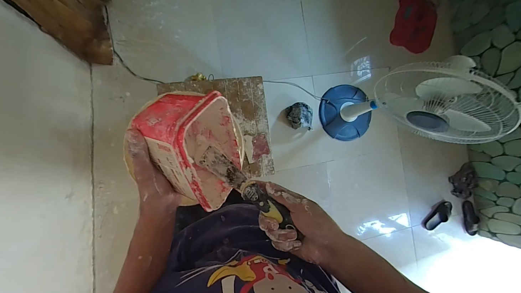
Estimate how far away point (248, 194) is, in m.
0.34
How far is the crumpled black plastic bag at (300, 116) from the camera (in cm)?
145.1
